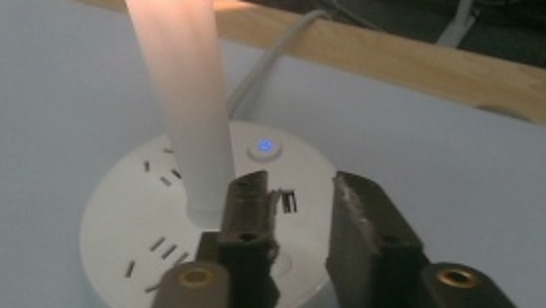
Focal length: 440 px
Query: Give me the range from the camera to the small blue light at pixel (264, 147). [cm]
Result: 20.9 centimeters
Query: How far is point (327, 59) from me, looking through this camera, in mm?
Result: 367 millimeters
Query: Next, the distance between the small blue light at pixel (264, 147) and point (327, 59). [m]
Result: 0.180 meters
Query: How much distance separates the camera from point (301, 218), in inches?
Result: 7.1 inches
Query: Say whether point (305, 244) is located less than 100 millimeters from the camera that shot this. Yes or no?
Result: no
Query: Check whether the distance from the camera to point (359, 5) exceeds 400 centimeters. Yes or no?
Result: no
